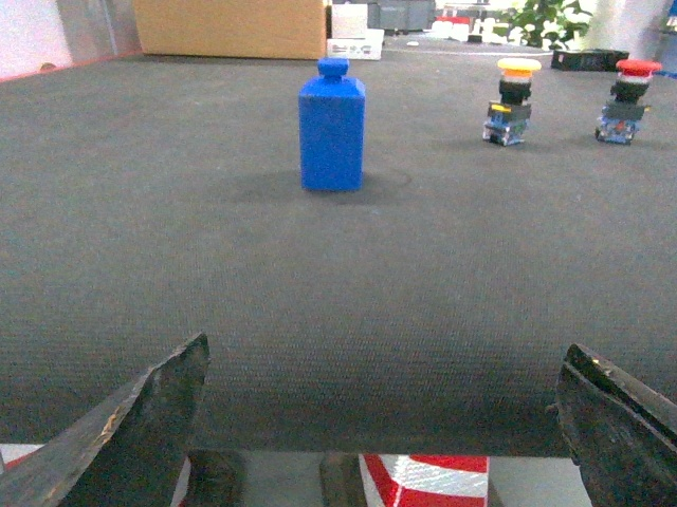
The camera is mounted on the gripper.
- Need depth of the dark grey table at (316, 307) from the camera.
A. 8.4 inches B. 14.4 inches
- A.
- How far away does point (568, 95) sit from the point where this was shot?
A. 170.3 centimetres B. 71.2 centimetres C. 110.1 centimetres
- B.
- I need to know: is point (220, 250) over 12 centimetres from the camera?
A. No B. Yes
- B.
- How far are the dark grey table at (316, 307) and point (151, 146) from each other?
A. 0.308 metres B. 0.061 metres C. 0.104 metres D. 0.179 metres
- A.
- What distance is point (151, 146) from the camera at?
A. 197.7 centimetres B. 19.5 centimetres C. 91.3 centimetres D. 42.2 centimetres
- D.
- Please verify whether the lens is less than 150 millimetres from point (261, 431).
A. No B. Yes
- A.
